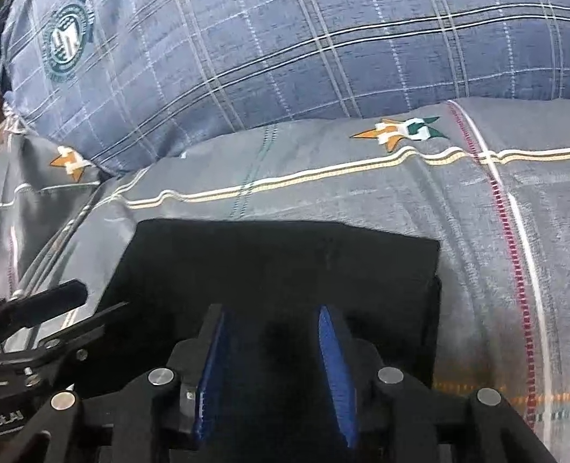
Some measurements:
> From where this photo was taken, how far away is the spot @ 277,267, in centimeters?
16.4
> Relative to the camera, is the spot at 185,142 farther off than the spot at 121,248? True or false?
true
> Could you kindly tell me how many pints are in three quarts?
Six pints
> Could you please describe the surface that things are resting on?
It is a grey fabric with stitched lines and small star-like motifs, with a blue plaid fabric behind it.
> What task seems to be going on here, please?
The gripper seems to be handling or reaching for a piece of dark cloth, perhaps to fold or pick it up.
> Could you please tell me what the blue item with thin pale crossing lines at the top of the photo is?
A plaid piece of fabric
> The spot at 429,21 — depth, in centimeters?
31.4
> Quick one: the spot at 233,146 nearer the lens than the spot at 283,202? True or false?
false
